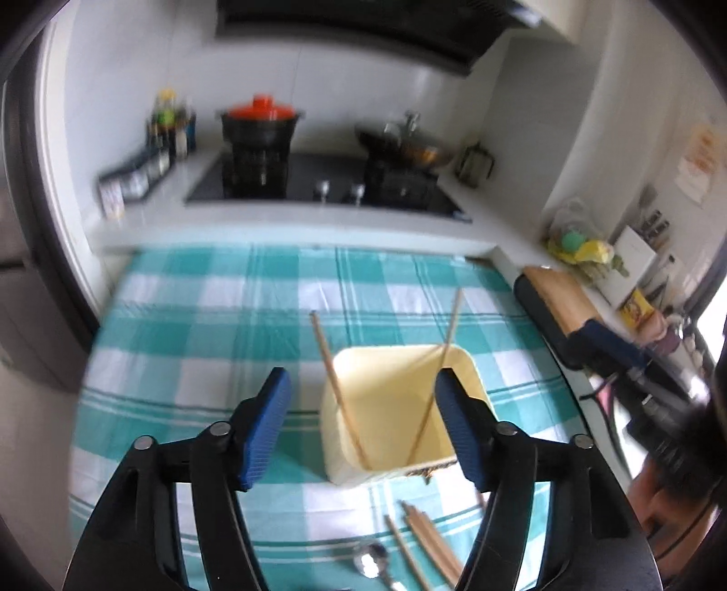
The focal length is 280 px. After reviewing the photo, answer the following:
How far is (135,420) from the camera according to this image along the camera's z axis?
25.7 cm

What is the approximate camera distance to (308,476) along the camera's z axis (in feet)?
0.923

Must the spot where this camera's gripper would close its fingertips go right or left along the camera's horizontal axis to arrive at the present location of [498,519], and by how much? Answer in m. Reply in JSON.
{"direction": "right", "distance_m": 0.033}

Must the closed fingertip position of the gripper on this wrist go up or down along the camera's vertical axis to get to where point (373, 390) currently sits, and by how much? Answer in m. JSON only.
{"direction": "down", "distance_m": 0.075}

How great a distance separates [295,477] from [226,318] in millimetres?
263

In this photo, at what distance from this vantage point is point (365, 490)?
282mm

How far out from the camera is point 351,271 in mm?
551

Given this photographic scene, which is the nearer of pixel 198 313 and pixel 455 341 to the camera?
pixel 198 313

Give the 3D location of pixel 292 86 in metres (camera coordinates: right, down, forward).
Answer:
(-0.236, -0.743, 0.740)

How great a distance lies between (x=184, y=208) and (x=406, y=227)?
508 mm

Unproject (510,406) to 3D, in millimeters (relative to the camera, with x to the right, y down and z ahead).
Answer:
(251, 177, 402)

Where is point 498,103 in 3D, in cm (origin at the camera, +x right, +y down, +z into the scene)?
(55.0, -79.5, 82.2)

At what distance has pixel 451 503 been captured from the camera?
280 mm

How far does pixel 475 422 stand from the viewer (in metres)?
0.085

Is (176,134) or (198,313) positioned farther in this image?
(176,134)

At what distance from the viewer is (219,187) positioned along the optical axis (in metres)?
0.592

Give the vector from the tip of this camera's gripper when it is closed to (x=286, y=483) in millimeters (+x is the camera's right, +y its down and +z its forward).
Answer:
(-87, 177, 138)

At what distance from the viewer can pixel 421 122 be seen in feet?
3.015

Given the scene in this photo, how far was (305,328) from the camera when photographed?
0.434 m

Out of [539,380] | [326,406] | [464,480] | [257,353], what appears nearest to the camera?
[326,406]

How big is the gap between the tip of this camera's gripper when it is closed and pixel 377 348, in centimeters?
15.5

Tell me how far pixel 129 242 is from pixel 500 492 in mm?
692

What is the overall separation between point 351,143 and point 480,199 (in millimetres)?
529

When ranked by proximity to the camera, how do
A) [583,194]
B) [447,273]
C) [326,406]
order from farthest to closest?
[583,194] > [447,273] > [326,406]

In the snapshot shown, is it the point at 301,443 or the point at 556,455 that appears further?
the point at 301,443

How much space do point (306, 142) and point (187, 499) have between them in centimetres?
106.8

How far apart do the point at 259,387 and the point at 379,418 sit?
16.5 centimetres
